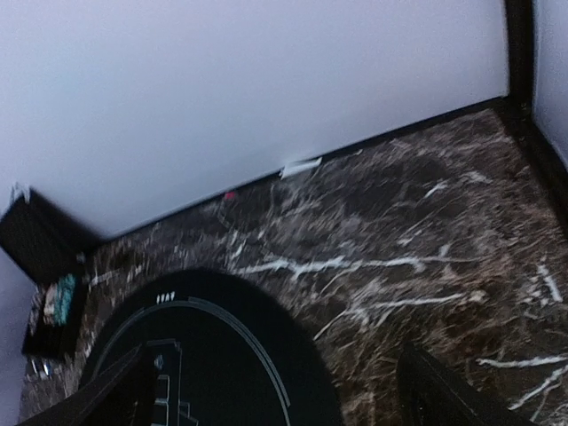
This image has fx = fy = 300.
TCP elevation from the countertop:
187 millimeters
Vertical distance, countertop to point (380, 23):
139 millimeters
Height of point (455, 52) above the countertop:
72 millimeters
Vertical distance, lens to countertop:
279 millimeters
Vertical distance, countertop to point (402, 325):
0 millimeters
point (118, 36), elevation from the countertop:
279 millimeters
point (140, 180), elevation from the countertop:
91 millimeters
